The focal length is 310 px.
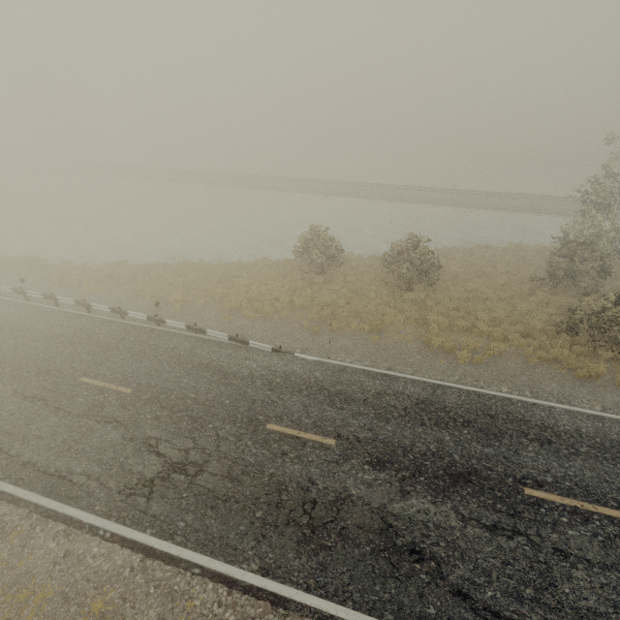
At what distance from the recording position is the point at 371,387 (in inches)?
447

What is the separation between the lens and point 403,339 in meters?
14.1

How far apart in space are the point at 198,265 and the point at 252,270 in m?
3.67

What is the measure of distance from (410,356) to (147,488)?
33.6 ft

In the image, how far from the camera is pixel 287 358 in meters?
12.7

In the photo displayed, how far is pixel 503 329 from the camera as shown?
14.2 meters

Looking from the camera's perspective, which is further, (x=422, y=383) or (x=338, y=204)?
(x=338, y=204)

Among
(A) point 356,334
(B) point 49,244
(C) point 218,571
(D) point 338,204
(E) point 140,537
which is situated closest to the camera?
(C) point 218,571

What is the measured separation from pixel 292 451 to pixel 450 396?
5.99m

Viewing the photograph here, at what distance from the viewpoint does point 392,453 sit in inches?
360

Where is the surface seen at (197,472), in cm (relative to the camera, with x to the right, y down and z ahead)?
(-316, 454, 868)

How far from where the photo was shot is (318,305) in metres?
16.6

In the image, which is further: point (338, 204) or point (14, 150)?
point (14, 150)

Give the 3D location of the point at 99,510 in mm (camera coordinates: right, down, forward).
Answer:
(-5390, 5117, 7930)

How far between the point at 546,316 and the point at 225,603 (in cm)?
1777

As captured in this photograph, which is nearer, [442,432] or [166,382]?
[442,432]

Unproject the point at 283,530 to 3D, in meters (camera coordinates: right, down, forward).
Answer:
(-0.65, 5.36, 7.54)

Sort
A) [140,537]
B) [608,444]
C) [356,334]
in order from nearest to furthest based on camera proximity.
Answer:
[140,537] < [608,444] < [356,334]

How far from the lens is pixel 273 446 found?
9328mm

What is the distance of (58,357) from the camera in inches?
491

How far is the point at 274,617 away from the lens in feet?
21.0
